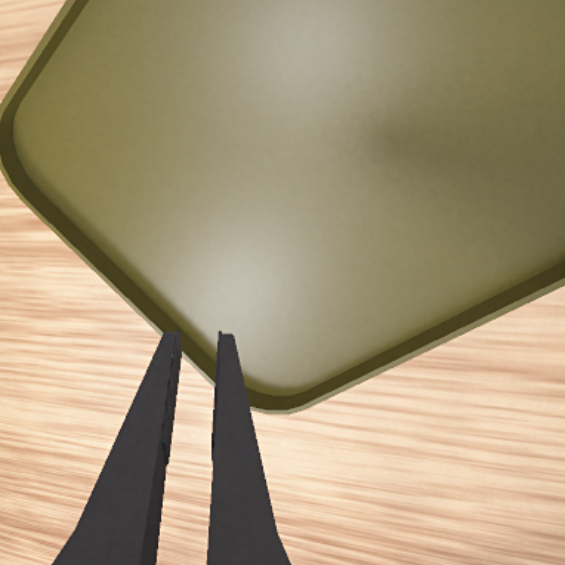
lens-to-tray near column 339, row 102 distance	0.211 metres.
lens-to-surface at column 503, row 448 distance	0.287 metres.
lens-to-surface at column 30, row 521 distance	0.479 metres.
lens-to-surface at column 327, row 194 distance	0.233 metres.
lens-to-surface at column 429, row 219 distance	0.227 metres.
